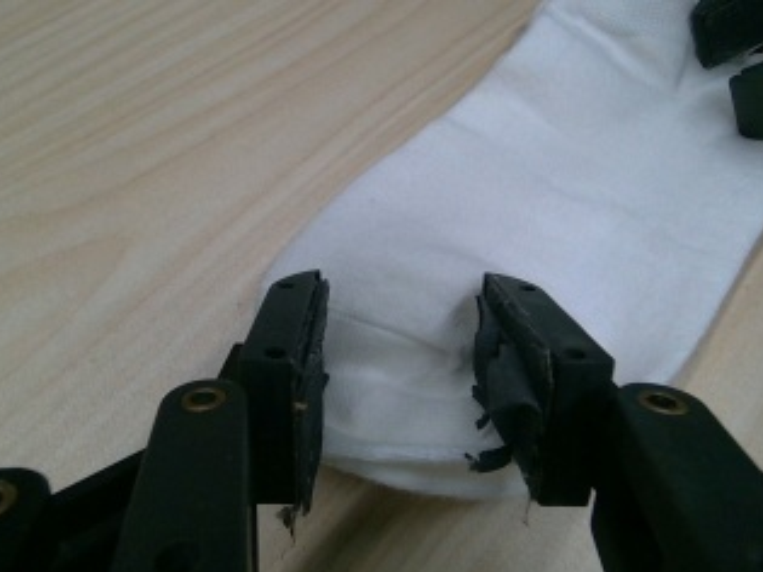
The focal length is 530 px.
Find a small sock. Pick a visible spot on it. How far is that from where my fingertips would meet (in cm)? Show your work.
Where the fingertips would meet: at (406, 321), depth ≈ 11.2 cm
Small sock: at (584, 185), depth ≈ 13.1 cm
Ahead = object depth - fingertip depth = 13.1 - 11.2 = 1.9 cm
Right of the fingertips ≈ 4.7 cm
Down from the fingertips ≈ -3.3 cm
Straight-line distance = √(ahead² + right² + down²) = √(1.9² + 4.7² + (-3.3)²) = 6.0 cm
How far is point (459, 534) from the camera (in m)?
0.099
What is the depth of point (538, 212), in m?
0.124
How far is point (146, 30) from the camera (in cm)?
16.3
